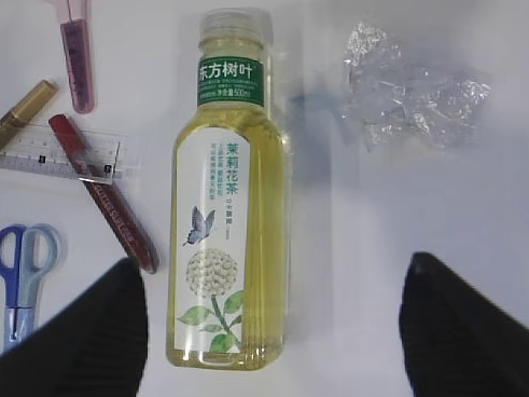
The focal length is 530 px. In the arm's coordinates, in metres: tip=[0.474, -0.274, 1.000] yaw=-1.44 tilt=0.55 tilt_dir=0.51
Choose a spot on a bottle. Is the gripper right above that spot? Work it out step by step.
Bottle: at (228, 235)
Going straight down, the gripper lands at: (341, 226)
Error right in the image ≈ -0.055 m
Error up in the image ≈ -0.002 m
Image right, in the arm's axes = (cos(yaw), sin(yaw)) = (cos(-1.44), sin(-1.44)) = (0.130, -0.991)
Image up, in the arm's axes = (-sin(yaw), cos(yaw)) = (0.991, 0.130)
Move = error right × image right + error up × image up = -0.055 × (0.130, -0.991) + (-0.002) × (0.991, 0.130) = (-0.009, 0.054) m
New position = tip + move = (0.474, -0.274) + (-0.009, 0.054) = (0.465, -0.220) m
Distance to move = √((-0.009)² + 0.054²) = 0.055 m
Lined up (within 0.02 m)? 0.055 ≥ 0.02, so no
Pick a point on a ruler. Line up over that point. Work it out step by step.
Ruler: at (35, 151)
Going straight down, the gripper lands at: (341, 226)
Error right in the image ≈ -0.216 m
Error up in the image ≈ 0.054 m
Image right, in the arm's axes = (cos(yaw), sin(yaw)) = (cos(-1.44), sin(-1.44)) = (0.130, -0.991)
Image up, in the arm's axes = (-sin(yaw), cos(yaw)) = (0.991, 0.130)
Move = error right × image right + error up × image up = -0.216 × (0.130, -0.991) + 0.054 × (0.991, 0.130) = (0.025, 0.221) m
New position = tip + move = (0.474, -0.274) + (0.025, 0.221) = (0.499, -0.053) m
Distance to move = √(0.025² + 0.221²) = 0.222 m
Lined up before moving (within 0.02 m)? 0.222 ≥ 0.02, so no
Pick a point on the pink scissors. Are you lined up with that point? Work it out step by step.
Pink scissors: at (71, 0)
Going straight down, the gripper lands at: (341, 226)
Error right in the image ≈ -0.198 m
Error up in the image ≈ 0.166 m
Image right, in the arm's axes = (cos(yaw), sin(yaw)) = (cos(-1.44), sin(-1.44)) = (0.130, -0.991)
Image up, in the arm's axes = (-sin(yaw), cos(yaw)) = (0.991, 0.130)
Move = error right × image right + error up × image up = -0.198 × (0.130, -0.991) + 0.166 × (0.991, 0.130) = (0.139, 0.218) m
New position = tip + move = (0.474, -0.274) + (0.139, 0.218) = (0.613, -0.056) m
Distance to move = √(0.139² + 0.218²) = 0.259 m
Lined up (within 0.02 m)? 0.259 ≥ 0.02, so no
